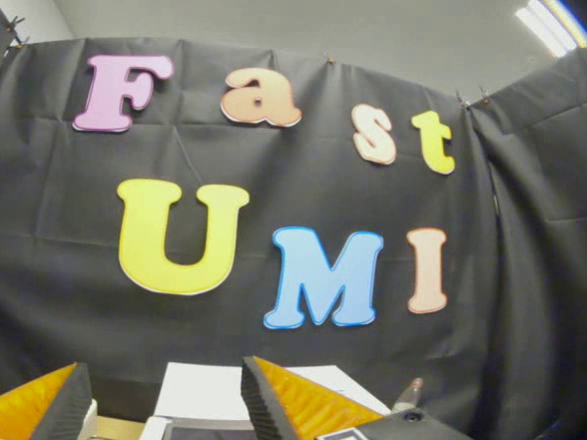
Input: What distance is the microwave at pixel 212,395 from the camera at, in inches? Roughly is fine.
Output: Depth: 20in.
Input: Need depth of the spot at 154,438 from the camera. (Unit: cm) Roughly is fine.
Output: The camera is 33cm from the spot at 154,438.
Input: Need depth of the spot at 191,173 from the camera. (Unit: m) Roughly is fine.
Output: That's 0.83m.
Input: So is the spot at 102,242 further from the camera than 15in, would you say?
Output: Yep.
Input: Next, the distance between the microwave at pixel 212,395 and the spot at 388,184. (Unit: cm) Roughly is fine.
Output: Approximately 87cm.
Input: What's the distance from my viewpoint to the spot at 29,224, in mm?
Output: It's 600mm away.
